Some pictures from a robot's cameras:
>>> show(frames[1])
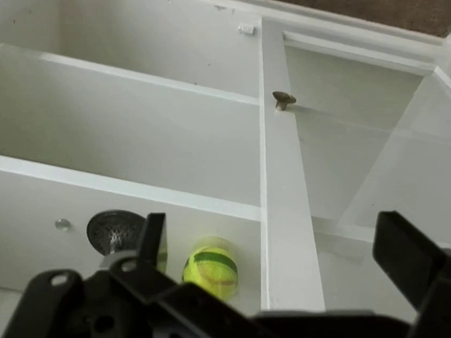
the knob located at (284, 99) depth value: 593 mm
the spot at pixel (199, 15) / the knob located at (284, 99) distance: 556 mm
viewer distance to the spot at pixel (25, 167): 424 mm
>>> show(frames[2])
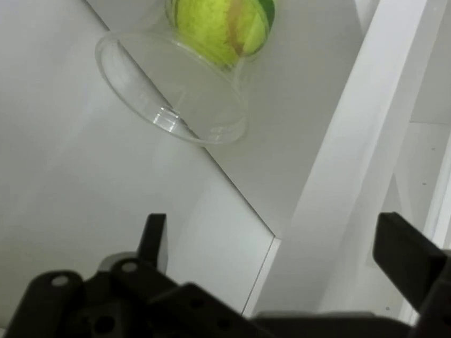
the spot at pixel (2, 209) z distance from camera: 322 mm
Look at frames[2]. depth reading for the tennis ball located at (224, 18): 210 mm
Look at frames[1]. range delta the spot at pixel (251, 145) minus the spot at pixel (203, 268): 293 mm
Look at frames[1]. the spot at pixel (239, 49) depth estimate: 1071 mm
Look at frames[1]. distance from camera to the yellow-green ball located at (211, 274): 417 mm
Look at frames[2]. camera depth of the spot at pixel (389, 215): 156 mm
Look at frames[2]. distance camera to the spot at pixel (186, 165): 510 mm
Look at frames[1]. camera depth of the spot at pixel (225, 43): 1068 mm
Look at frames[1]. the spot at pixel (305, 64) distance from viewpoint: 1038 mm
